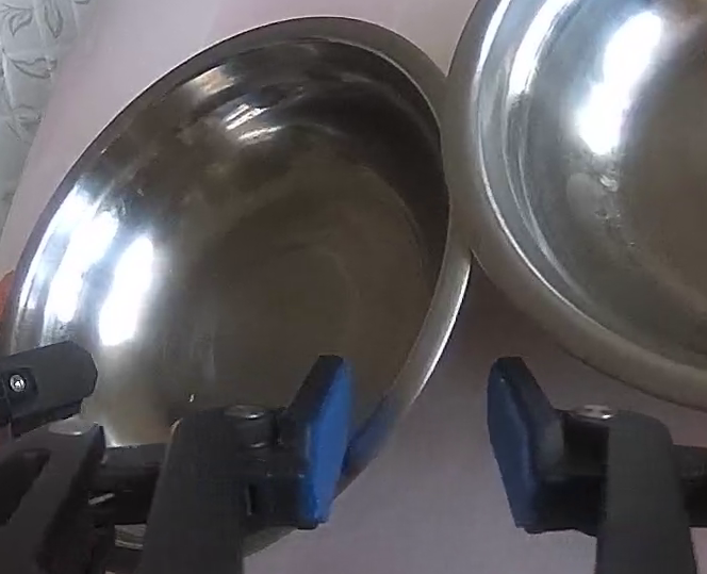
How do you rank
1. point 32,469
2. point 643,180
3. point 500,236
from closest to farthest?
point 32,469
point 500,236
point 643,180

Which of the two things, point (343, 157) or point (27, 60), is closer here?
point (343, 157)

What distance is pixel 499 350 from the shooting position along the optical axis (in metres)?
0.197

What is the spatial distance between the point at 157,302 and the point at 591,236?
0.401 feet

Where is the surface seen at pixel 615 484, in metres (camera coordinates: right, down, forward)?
(0.027, 0.021, 0.079)

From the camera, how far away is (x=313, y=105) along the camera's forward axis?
0.216m

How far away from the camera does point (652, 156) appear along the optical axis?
0.189 meters

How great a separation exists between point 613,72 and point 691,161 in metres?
0.031

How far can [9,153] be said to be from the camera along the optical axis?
65.2 cm

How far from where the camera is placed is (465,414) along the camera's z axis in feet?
0.654

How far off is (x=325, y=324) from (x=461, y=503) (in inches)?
2.21

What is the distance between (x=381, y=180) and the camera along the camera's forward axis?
20.6cm

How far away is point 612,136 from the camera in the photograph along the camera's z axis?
19.2cm

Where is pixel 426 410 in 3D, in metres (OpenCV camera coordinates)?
(0.019, 0.032, 0.205)

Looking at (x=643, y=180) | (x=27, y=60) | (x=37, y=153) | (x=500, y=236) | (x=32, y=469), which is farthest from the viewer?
(x=27, y=60)

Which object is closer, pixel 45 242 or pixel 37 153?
pixel 45 242

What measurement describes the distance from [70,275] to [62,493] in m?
0.162

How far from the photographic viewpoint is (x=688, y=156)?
185 millimetres

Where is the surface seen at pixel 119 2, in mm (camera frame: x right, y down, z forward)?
(-129, -150, 398)

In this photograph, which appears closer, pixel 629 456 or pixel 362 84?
pixel 629 456

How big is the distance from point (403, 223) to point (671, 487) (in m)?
0.129

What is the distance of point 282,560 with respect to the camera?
0.211 metres
